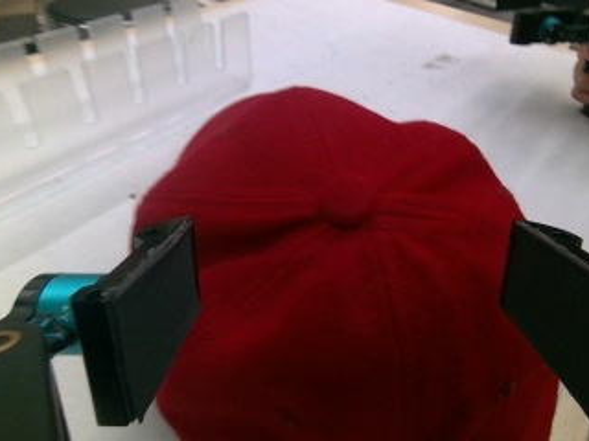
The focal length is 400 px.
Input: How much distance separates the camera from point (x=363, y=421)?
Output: 11.6 centimeters
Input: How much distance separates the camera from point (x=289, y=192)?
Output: 12.1 centimeters
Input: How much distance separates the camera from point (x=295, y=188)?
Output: 12.1 centimeters
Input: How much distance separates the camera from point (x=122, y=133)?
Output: 30.4 centimeters
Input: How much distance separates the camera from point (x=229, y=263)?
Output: 11.9 centimeters
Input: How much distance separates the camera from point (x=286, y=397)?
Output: 11.8 centimeters
